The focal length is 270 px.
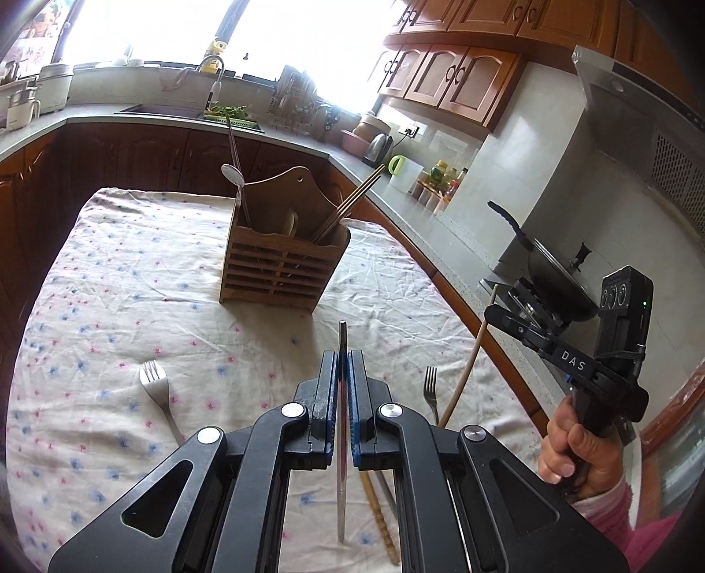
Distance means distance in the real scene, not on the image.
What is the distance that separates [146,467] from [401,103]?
2129 mm

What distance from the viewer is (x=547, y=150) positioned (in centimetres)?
64.0

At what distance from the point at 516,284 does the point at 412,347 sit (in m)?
0.501

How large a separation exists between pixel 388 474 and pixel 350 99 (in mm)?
2244

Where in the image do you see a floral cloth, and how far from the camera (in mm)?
(110, 309), 245 mm

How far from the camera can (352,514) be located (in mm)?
198

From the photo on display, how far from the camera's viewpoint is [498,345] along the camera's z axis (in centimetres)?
52.6

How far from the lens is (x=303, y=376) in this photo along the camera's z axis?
0.311 meters

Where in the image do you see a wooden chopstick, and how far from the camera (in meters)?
(379, 511), 0.205 meters

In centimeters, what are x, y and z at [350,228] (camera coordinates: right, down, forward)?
(3.1, -16.3, 72.1)

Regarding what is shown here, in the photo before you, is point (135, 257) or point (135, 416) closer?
point (135, 416)

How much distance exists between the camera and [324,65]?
1491 millimetres

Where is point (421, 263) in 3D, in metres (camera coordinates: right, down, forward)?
(0.239, -0.075, 0.771)

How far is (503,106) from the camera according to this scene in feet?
2.475

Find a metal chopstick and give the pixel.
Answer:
(340, 437)

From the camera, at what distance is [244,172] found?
1.197m

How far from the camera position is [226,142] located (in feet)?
3.466

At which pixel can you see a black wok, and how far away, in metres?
(551, 269), 0.566 metres

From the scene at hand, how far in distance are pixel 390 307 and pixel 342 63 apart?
199.6cm

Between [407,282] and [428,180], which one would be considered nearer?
[407,282]

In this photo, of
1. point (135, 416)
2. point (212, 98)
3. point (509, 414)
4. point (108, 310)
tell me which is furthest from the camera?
point (212, 98)

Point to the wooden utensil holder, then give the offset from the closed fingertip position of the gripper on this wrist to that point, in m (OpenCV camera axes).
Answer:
(284,260), offset (-0.067, -0.070, 0.200)
